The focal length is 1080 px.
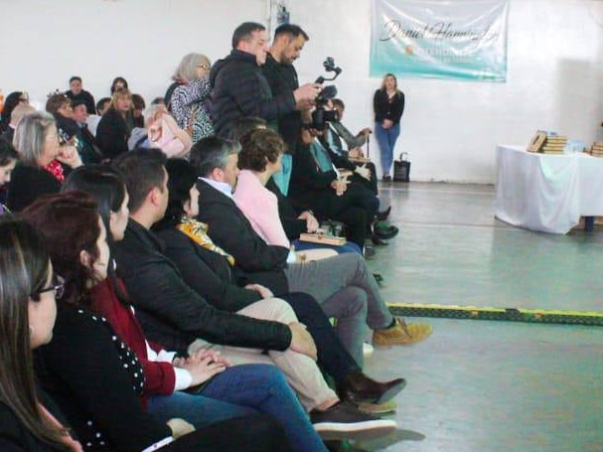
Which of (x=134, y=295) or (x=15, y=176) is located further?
(x=15, y=176)

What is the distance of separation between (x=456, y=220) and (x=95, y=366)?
8.08 m

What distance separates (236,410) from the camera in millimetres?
2667

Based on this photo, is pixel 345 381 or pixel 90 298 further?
pixel 345 381

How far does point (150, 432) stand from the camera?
2.17 meters

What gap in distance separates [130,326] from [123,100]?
24.9 ft

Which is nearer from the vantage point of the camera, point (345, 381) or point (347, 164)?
point (345, 381)

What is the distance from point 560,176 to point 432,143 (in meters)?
4.28

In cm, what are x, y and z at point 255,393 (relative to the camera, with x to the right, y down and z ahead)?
(-12, 43, 274)

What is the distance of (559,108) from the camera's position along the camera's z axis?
13.5 m

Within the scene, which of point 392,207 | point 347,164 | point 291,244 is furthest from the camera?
point 392,207

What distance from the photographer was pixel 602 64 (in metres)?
13.4

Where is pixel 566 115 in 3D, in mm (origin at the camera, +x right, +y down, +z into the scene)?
(3271, -1368, 13545)

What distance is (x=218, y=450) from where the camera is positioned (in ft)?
6.82

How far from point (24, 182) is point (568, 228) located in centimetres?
621

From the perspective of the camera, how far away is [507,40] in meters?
13.3

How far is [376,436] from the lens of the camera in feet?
11.8

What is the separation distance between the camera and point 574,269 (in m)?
7.40

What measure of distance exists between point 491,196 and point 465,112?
1418 millimetres

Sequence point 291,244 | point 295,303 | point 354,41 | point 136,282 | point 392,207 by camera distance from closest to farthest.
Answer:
1. point 136,282
2. point 295,303
3. point 291,244
4. point 392,207
5. point 354,41

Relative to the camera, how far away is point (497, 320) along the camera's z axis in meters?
5.66

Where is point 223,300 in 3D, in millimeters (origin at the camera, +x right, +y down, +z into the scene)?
(-252, 238, 3443)

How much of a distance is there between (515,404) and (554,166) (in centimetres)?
563
